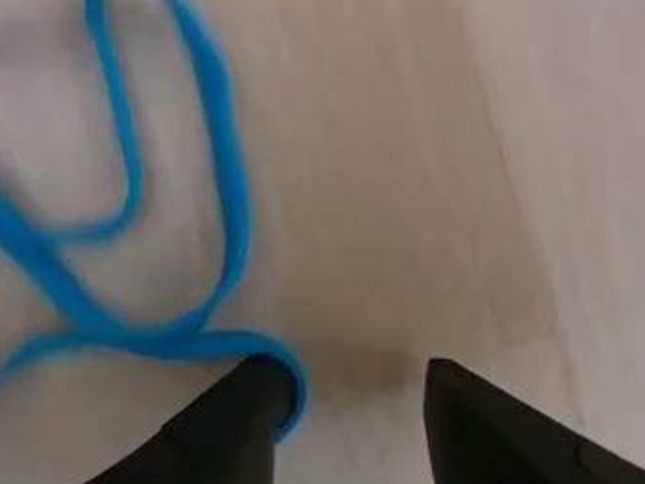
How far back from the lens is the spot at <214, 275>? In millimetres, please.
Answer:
107
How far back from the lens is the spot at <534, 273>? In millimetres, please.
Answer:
113
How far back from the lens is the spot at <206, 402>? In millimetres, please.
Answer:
83
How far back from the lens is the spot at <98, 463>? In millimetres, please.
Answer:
109
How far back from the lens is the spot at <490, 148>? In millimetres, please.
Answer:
110
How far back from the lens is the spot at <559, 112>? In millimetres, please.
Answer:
111
